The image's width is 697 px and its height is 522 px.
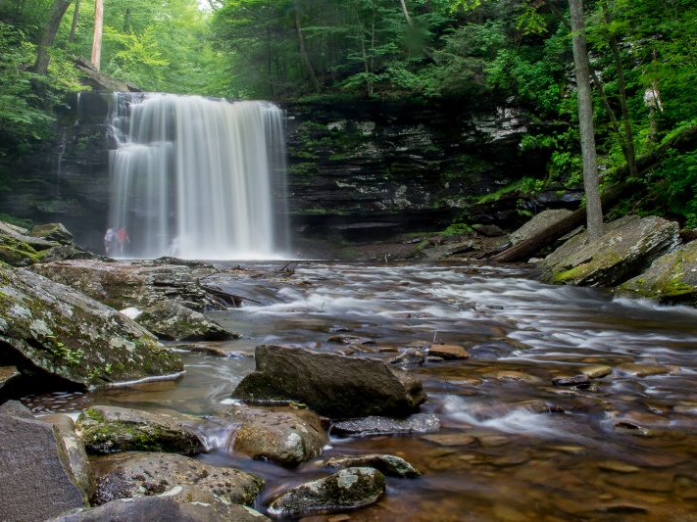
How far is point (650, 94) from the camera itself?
46.7 ft

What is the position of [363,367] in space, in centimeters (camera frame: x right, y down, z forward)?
(10, 74, 333)

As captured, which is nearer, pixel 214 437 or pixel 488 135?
pixel 214 437

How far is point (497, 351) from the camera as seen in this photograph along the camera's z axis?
5.33 m

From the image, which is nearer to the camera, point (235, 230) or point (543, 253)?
point (543, 253)

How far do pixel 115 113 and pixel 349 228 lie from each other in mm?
11551

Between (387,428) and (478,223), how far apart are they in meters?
18.8

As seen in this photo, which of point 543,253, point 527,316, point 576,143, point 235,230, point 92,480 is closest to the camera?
point 92,480

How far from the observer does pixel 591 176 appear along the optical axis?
1134 centimetres

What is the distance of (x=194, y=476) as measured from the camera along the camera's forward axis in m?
2.23

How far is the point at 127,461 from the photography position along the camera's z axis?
89.4 inches

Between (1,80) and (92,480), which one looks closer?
(92,480)

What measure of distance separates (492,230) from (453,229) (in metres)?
2.12

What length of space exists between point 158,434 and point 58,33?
109ft

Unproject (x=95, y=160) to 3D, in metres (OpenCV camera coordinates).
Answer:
(-11.27, -4.50, 21.69)

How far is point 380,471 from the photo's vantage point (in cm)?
250

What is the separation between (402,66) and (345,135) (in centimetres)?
384

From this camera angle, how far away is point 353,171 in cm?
2202

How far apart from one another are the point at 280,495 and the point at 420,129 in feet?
67.6

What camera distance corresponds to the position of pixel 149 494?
207 centimetres

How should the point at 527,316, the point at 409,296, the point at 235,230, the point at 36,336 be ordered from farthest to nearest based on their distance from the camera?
1. the point at 235,230
2. the point at 409,296
3. the point at 527,316
4. the point at 36,336

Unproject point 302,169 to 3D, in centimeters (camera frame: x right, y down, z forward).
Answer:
(-214, -424, 2242)

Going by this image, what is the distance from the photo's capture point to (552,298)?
9.28 m
